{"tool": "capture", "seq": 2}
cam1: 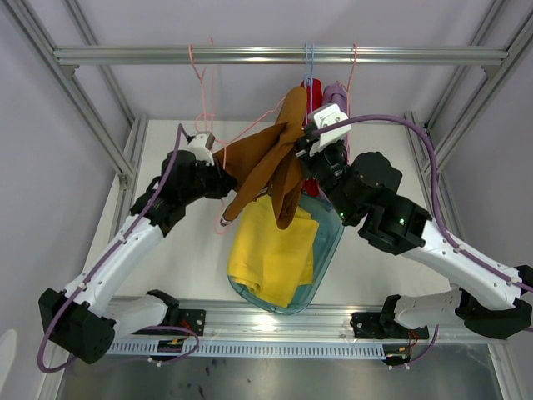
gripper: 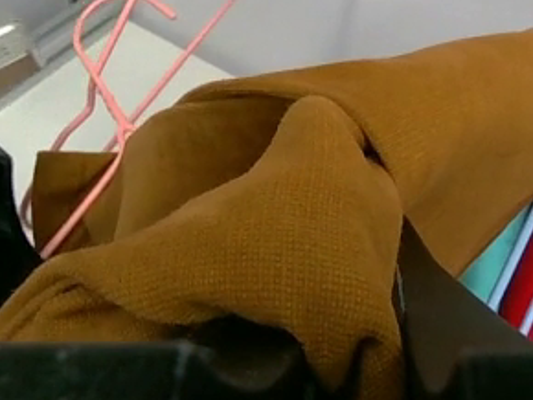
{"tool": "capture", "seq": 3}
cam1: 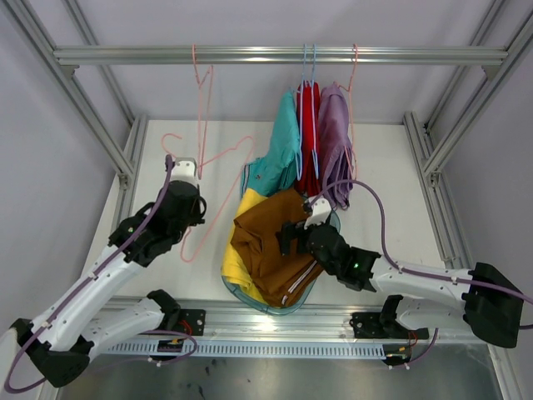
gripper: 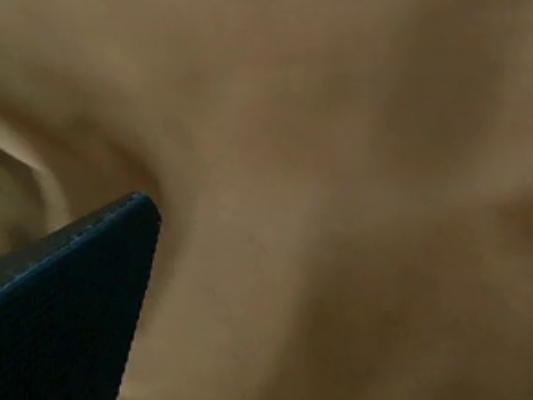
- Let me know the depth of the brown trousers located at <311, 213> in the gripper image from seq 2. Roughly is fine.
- about 0.09 m
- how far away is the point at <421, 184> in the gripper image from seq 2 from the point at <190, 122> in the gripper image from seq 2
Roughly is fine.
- about 0.05 m
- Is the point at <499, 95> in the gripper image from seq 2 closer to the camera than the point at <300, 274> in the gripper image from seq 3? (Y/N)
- Y
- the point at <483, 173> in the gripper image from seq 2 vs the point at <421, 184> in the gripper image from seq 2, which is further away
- the point at <483, 173> in the gripper image from seq 2
